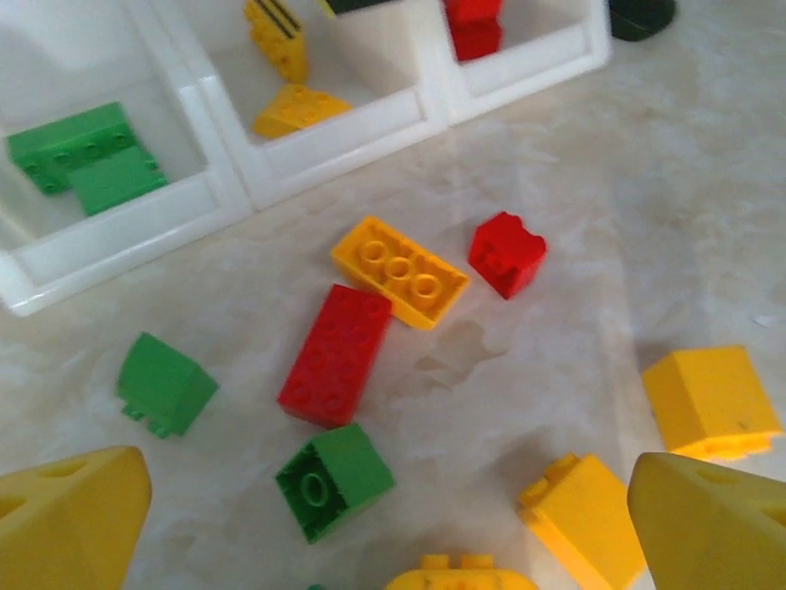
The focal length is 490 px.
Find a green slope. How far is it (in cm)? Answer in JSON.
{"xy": [165, 384], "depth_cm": 20.5}
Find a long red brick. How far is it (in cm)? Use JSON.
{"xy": [337, 354], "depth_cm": 21.9}
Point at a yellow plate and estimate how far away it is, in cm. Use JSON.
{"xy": [400, 271], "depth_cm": 24.4}
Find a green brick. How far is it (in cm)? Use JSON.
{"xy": [334, 479], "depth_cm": 18.1}
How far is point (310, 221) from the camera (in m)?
0.28
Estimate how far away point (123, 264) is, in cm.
23.3
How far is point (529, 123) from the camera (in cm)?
31.5
